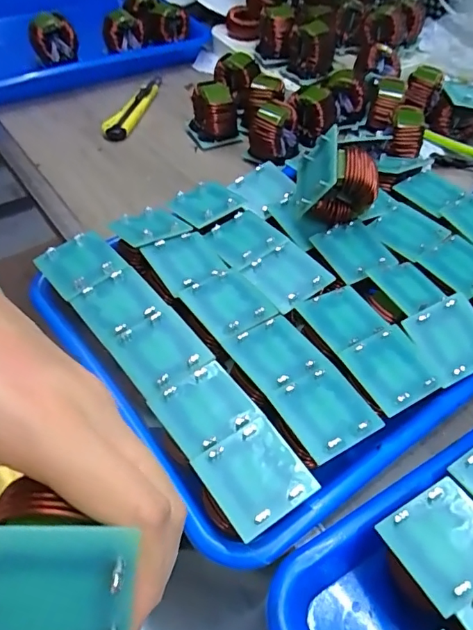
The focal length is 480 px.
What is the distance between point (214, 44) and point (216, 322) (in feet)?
1.678

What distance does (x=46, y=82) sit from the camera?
0.580 m

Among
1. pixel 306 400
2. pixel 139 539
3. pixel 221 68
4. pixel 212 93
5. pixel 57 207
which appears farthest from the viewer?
pixel 221 68

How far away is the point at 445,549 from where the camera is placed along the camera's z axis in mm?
199

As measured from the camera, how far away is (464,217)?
36.5cm

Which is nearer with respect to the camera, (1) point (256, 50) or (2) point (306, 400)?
(2) point (306, 400)

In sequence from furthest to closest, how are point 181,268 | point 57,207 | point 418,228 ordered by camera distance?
1. point 57,207
2. point 418,228
3. point 181,268

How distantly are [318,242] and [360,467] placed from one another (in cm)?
16.4

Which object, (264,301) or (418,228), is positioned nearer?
(264,301)

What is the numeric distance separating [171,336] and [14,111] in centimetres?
40.6

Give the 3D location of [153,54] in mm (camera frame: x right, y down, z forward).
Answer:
(-99, -310, 626)

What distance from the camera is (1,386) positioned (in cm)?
13.2

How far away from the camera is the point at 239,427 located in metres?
0.236

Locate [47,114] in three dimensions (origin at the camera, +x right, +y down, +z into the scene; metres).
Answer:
(-0.199, -0.208, 0.547)

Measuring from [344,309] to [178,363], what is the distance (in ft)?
0.363

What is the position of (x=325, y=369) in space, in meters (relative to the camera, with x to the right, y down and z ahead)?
(0.051, 0.032, 0.266)

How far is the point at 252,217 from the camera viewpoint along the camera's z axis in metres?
0.359

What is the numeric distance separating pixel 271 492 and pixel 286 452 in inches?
0.87

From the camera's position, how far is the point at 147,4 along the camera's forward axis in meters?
0.650

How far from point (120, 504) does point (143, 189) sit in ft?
1.279

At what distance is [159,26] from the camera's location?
64.1 cm

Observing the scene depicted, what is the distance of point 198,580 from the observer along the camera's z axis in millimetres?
322

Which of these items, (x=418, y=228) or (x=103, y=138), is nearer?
(x=418, y=228)
